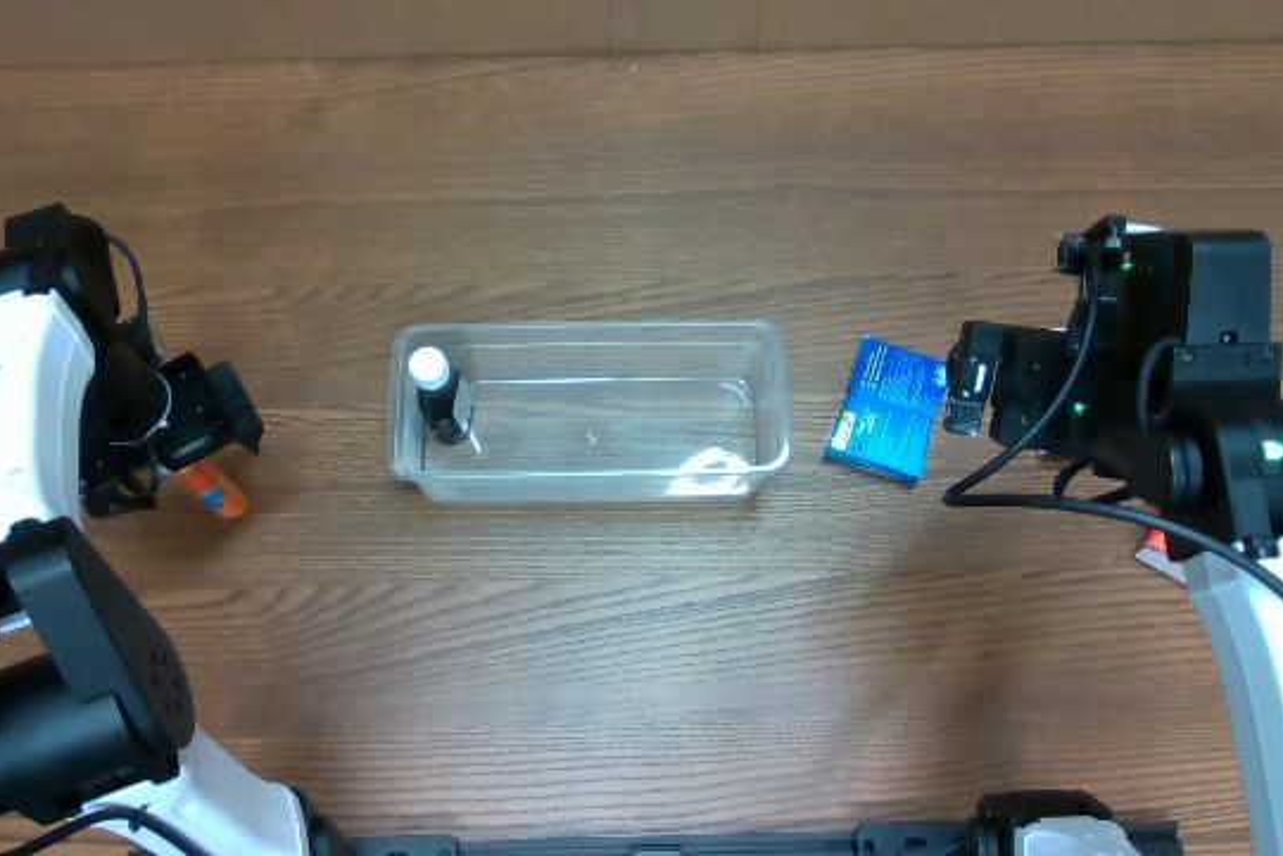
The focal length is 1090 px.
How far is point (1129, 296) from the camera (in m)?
0.517
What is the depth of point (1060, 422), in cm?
59.3
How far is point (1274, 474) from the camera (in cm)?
43.4
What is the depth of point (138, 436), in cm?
71.4
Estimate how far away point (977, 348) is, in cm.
62.8
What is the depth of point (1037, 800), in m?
0.704
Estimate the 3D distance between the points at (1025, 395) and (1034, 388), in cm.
0.7
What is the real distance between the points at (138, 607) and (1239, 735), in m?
0.478
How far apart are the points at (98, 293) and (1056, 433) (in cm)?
54.9
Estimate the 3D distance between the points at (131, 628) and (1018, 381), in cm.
47.5
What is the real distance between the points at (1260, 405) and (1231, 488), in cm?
4.7
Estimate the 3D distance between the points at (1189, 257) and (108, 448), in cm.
65.9
